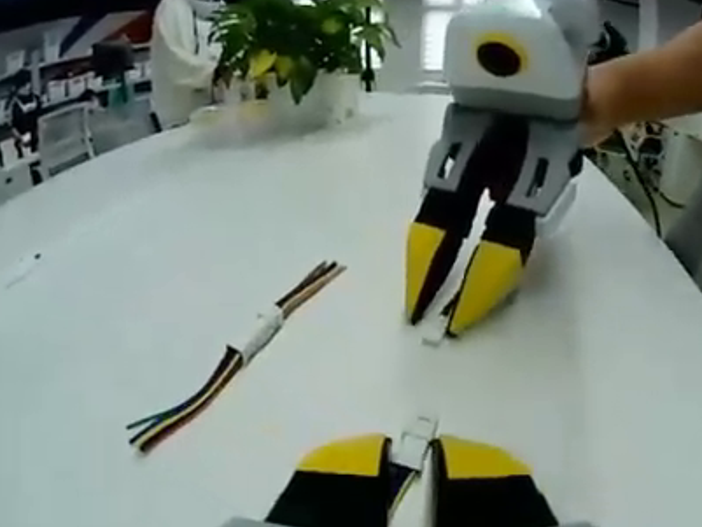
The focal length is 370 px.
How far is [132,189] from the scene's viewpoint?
0.46m

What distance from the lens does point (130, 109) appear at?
241.2 centimetres

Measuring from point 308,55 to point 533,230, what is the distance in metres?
0.60

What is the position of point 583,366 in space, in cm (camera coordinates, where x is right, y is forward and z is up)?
(10.6, 14.3, -4.9)

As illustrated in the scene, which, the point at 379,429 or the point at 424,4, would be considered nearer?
the point at 379,429

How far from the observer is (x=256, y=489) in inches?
4.29

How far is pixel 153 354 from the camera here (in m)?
0.17

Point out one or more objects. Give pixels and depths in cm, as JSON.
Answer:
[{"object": "white connector", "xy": [417, 442], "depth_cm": 11.9}]

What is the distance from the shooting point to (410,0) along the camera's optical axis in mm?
4701

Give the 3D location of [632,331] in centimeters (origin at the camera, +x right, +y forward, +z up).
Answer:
(15.2, 15.7, -3.8)

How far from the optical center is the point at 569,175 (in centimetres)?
16.0

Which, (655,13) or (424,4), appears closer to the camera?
(655,13)

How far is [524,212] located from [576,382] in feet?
0.28

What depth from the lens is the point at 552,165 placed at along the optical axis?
165mm

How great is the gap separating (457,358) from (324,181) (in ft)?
0.95

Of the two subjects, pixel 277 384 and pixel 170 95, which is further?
pixel 170 95

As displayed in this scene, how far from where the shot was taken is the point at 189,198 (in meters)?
0.39

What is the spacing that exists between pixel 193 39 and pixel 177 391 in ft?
5.00
